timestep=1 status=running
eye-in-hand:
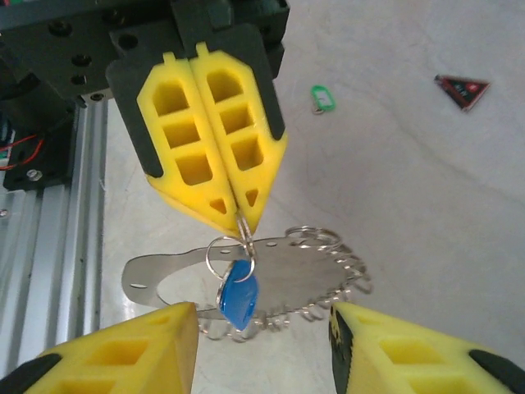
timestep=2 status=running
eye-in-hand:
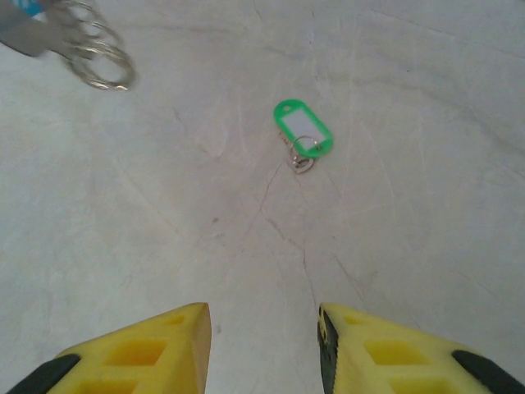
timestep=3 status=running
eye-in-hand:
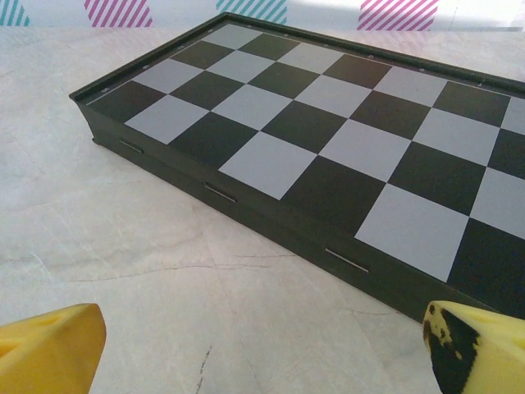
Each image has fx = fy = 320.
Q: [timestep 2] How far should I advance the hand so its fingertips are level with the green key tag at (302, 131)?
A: About 12.9 cm along the axis.
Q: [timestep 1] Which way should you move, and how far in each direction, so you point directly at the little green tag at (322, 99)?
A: Move the gripper 7.9 cm right and 0.3 cm up.
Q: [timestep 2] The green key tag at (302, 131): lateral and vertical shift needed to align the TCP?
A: It needs 2.5 cm right and 2.1 cm up.
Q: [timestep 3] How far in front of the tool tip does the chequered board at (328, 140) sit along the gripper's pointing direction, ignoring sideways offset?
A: Roughly 11.7 cm ahead of the tips.
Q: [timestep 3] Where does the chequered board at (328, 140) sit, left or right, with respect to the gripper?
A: The answer is right.
